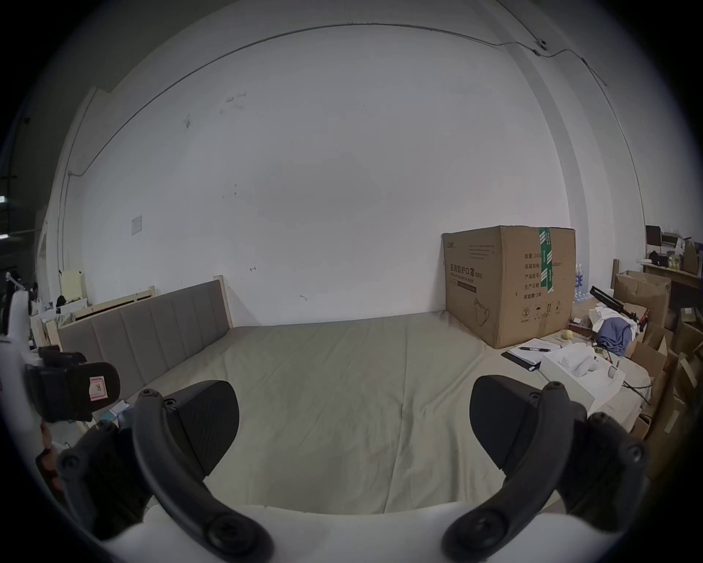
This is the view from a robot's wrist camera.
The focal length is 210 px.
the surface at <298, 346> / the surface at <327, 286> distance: 0.5 metres
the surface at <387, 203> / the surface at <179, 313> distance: 1.3 metres
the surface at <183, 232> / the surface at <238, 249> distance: 0.6 metres
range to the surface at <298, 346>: 1.0 metres
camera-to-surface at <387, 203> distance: 1.2 metres
